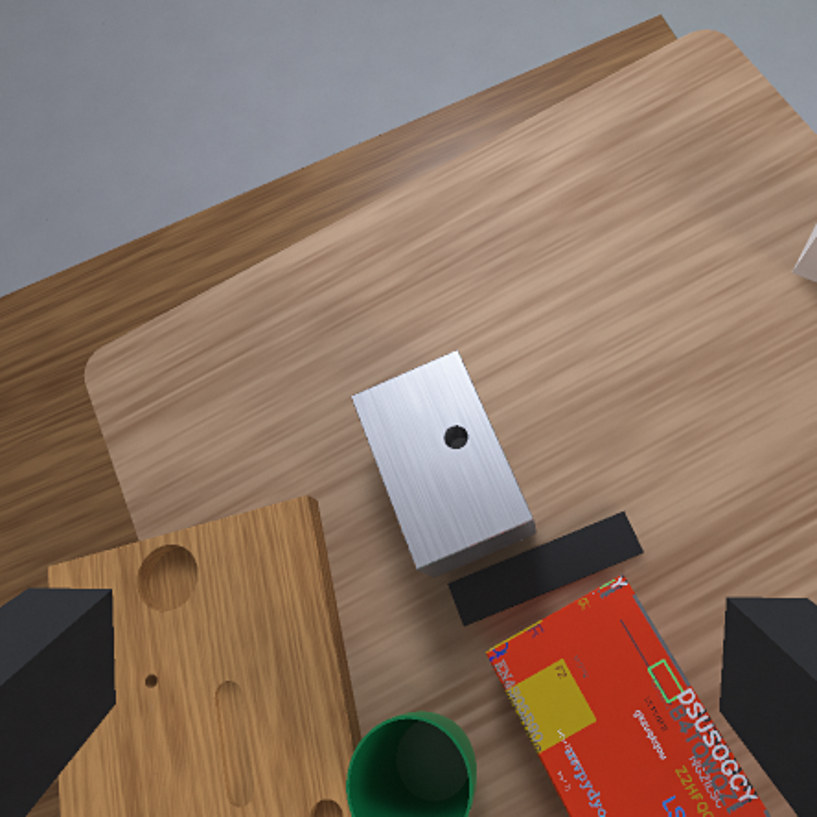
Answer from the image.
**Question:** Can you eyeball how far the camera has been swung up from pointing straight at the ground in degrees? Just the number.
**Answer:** 20

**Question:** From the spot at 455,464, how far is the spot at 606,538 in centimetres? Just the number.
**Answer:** 8.6

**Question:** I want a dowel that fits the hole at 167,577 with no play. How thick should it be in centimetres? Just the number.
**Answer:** 3.3

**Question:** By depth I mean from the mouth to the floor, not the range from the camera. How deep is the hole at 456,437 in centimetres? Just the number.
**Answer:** 2.2

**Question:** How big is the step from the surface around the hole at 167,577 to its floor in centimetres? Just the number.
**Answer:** 1.3

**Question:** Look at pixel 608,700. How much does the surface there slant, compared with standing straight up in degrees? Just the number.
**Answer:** 90

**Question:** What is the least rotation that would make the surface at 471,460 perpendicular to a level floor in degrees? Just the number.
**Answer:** 90

